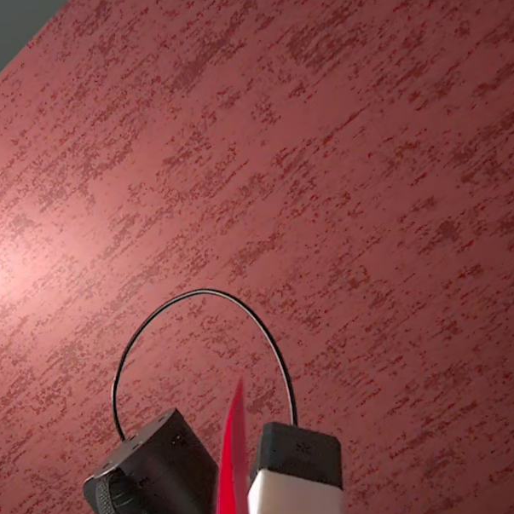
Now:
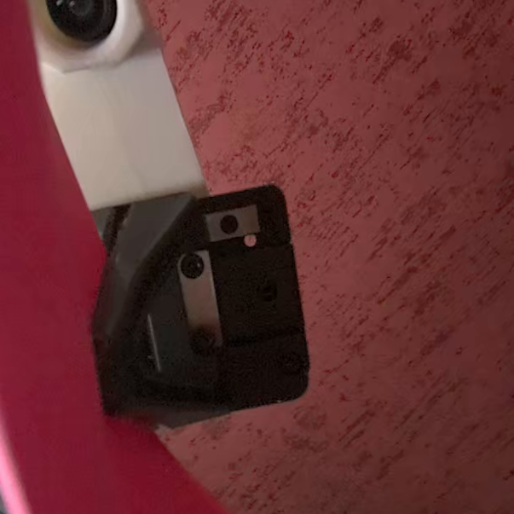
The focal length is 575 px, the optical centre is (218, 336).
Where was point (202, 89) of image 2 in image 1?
[256, 225]
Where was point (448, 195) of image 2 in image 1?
[474, 371]
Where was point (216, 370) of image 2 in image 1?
moved
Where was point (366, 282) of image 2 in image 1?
[382, 435]
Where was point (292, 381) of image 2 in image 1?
moved
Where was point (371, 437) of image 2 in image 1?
out of view
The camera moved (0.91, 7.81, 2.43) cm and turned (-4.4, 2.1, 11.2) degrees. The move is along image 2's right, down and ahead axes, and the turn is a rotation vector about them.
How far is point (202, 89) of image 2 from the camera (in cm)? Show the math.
Match in image 1: (256, 225)
Lens distortion: small, but non-square pixels can throw off triangulation
Depth by eye ≈ 63.0 cm
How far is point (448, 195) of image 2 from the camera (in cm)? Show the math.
Match in image 1: (474, 371)
Lens distortion: small, but non-square pixels can throw off triangulation
Depth by eye ≈ 64.2 cm
